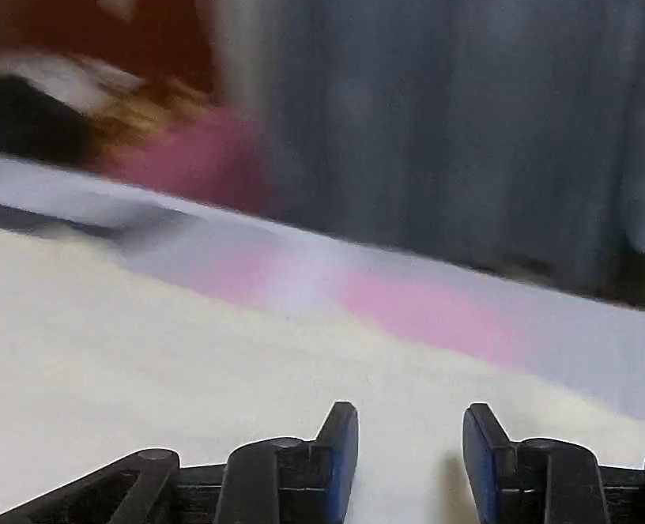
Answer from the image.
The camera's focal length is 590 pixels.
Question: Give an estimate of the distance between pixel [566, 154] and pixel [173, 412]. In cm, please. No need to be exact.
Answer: 101 cm

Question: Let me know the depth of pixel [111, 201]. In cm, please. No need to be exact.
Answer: 34 cm

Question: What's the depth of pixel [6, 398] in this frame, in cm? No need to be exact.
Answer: 21 cm

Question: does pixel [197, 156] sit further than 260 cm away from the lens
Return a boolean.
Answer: False

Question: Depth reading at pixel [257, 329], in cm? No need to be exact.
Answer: 24 cm

